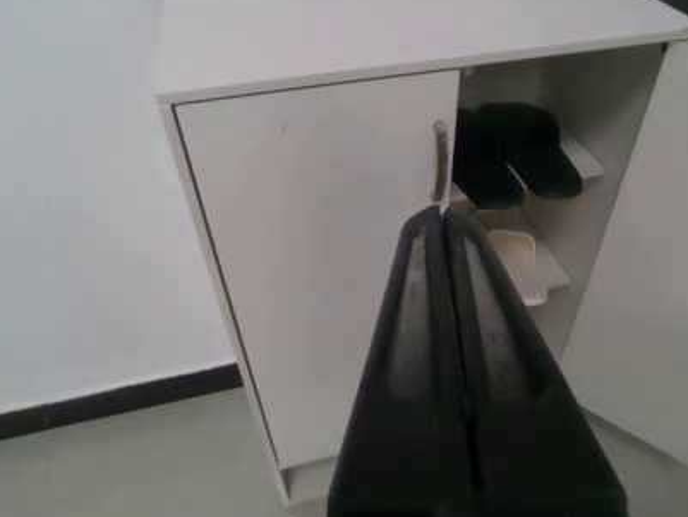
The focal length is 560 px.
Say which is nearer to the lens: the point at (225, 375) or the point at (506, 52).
The point at (506, 52) is closest.
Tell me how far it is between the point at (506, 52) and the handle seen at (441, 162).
About 113 mm.
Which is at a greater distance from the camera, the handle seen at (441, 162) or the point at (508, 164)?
That's the point at (508, 164).
